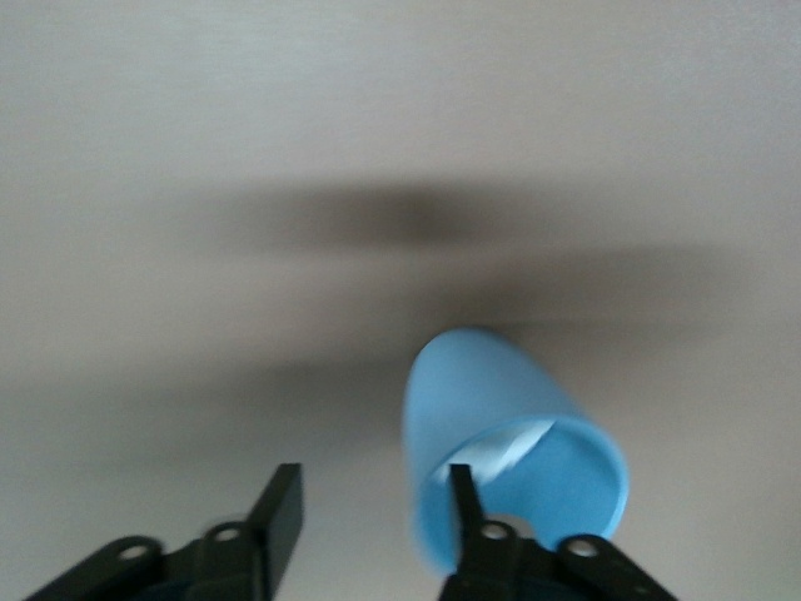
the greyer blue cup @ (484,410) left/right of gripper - right
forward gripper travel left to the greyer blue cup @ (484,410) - 0.011 m
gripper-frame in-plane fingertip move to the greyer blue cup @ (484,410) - right 0.039 m / up 0.024 m
